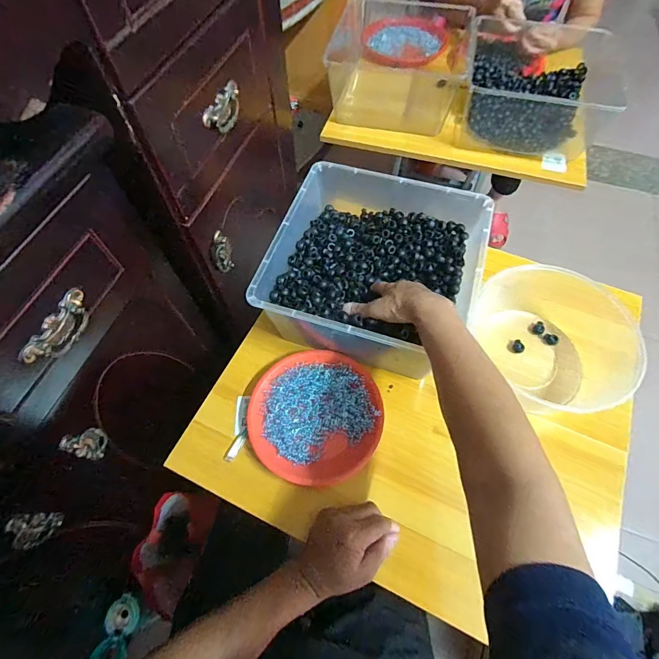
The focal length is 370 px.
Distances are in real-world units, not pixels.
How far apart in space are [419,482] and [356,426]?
0.12m

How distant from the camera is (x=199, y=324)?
0.70 m

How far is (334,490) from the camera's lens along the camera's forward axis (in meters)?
0.50

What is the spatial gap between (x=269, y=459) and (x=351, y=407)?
13.9 centimetres

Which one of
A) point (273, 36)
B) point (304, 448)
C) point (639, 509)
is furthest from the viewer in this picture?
point (639, 509)

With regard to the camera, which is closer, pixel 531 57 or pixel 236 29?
pixel 236 29

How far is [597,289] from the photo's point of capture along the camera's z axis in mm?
574

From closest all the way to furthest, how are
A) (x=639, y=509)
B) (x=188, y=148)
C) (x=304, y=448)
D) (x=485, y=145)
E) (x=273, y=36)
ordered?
(x=188, y=148) → (x=304, y=448) → (x=273, y=36) → (x=485, y=145) → (x=639, y=509)

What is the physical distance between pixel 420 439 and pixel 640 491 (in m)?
1.15

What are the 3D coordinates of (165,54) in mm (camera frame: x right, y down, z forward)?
(-175, -294, 396)

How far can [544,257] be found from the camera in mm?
1552

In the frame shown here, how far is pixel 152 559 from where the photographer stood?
2.432ft

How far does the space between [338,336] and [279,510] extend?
0.27 metres

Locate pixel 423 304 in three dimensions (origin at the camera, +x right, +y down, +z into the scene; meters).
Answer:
(0.115, -0.031, 0.454)

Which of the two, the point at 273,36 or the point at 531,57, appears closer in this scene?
the point at 273,36

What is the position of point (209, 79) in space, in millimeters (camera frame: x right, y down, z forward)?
(-154, -321, 475)

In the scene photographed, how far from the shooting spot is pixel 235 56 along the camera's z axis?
51.0 cm

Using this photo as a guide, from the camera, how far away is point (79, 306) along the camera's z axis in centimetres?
41.1

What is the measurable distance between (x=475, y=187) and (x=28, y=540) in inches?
54.47

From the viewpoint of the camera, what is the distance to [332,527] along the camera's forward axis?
0.45 meters

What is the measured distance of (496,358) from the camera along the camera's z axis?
24.32 inches

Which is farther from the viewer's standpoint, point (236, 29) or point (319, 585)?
point (236, 29)

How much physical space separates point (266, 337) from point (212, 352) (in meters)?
0.17
